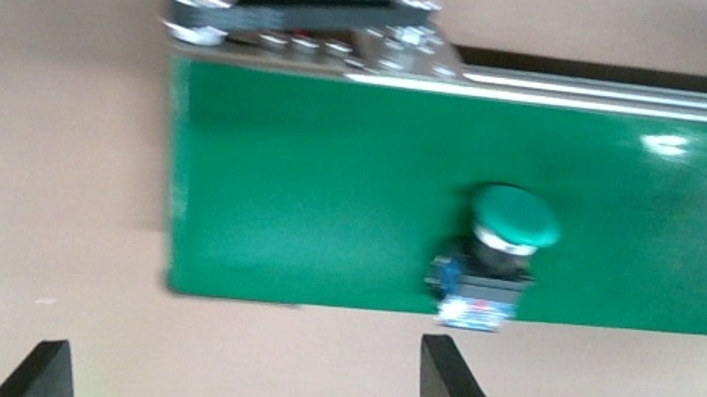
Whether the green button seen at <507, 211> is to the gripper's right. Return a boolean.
True
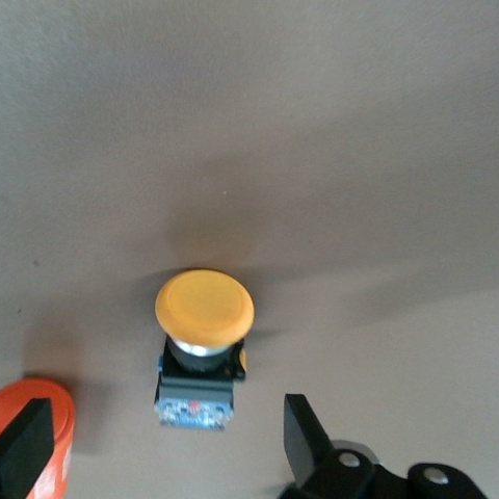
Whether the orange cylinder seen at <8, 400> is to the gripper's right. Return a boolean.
False
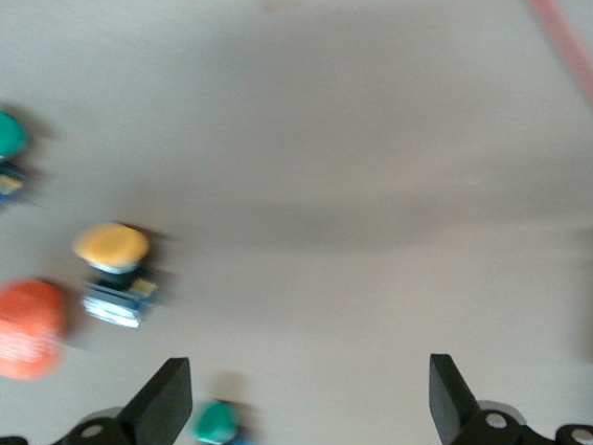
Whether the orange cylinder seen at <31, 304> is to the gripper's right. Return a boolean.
False
